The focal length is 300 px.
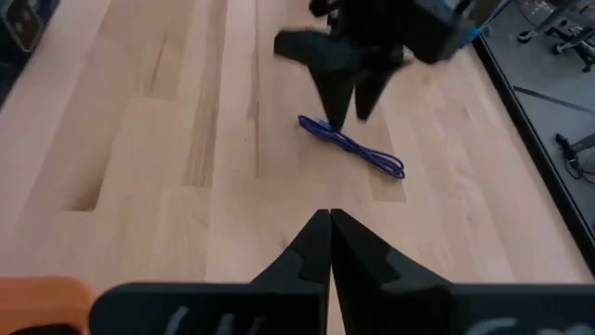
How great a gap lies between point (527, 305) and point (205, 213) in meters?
0.268

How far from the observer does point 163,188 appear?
0.276 m

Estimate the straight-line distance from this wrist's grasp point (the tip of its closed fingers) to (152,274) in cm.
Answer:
19.2

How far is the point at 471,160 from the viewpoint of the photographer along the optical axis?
0.459 m

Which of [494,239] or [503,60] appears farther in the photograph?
[503,60]

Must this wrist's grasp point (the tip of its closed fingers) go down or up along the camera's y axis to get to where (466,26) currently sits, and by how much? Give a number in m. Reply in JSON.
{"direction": "up", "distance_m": 0.128}

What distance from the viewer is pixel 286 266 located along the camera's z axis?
0.212 feet

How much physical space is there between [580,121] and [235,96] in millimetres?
2887

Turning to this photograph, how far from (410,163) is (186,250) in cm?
29.9

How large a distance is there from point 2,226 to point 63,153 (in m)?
0.070

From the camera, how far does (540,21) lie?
9.391 ft

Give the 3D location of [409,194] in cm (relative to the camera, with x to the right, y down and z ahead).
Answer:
(13.8, 3.2, 37.8)

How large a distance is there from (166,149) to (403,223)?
0.271 meters

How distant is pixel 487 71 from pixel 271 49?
1.529 feet

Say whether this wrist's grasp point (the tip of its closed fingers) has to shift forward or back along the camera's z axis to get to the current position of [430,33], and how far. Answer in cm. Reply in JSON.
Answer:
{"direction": "forward", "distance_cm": 12.0}

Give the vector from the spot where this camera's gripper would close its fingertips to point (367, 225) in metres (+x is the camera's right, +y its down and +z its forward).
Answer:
(0.064, 0.045, 0.223)

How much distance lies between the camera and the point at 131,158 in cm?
27.9

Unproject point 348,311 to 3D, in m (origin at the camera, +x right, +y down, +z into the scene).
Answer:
(0.013, 0.038, 0.080)

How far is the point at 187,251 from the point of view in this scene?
0.255m

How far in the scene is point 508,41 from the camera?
2.498 m

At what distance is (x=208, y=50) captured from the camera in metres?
0.378

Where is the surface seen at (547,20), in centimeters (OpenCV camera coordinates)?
(210.2, -125.6, 254.3)

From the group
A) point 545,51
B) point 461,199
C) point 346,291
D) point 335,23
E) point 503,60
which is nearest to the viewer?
point 346,291

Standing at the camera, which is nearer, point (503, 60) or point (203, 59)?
point (203, 59)

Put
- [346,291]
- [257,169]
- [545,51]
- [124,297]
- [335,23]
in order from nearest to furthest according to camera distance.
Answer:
[124,297] < [346,291] < [335,23] < [257,169] < [545,51]

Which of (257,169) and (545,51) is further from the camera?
(545,51)

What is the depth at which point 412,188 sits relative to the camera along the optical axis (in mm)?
385
